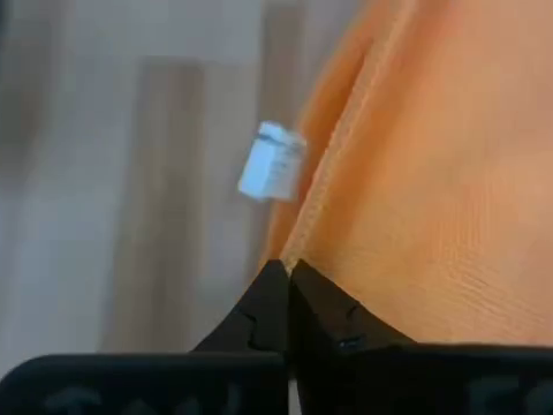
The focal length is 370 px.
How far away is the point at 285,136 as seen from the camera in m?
0.124

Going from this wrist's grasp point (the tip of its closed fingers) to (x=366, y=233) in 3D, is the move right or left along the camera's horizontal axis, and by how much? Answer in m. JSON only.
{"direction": "right", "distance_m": 0.028}

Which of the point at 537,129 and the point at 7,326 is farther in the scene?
the point at 537,129

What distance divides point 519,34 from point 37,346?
195mm

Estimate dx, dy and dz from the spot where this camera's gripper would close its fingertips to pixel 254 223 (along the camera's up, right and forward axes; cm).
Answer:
(1.4, -0.8, 1.2)

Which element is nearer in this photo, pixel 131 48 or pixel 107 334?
pixel 107 334

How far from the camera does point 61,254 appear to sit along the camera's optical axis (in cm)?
11.6

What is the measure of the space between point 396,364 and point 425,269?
85 mm

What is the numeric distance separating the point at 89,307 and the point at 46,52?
0.310 feet

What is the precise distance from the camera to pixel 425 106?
0.133 meters

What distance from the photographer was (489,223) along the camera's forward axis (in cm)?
12.7

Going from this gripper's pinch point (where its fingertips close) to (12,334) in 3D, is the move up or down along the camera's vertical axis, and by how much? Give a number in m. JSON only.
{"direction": "down", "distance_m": 0.021}

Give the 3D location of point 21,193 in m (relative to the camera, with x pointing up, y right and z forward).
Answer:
(0.005, -0.087, 0.119)

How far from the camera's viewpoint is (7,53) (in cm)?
13.0

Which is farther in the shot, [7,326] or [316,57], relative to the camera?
[316,57]

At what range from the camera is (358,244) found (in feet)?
0.397

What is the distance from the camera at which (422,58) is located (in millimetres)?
136

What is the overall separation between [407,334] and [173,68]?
0.388 feet

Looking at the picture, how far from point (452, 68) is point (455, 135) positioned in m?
0.025

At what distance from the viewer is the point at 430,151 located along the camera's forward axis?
0.131 metres

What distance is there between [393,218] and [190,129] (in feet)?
0.241

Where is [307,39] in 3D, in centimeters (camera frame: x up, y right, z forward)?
(6.1, 1.1, 13.7)

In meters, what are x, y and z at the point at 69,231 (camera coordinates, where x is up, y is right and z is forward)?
(-0.008, -0.068, 0.117)

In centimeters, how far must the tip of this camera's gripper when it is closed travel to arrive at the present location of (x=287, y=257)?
0.5

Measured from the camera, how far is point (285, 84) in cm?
13.2
